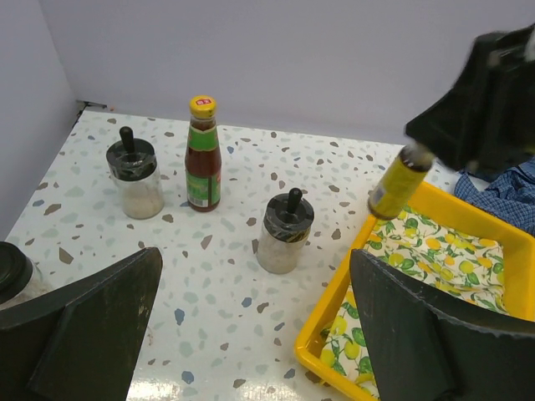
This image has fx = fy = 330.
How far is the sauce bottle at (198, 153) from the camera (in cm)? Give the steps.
Physical size ≈ 4.6 cm
Edges: (185, 153), (220, 153)
Apparent size = 220 − 185 = 35 px
Distance from the camera = focal length × physical size / apparent size = 330 × 4.6 / 35 = 43.4 cm
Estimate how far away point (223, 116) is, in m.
0.702
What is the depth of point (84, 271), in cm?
43.6
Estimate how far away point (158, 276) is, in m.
0.146
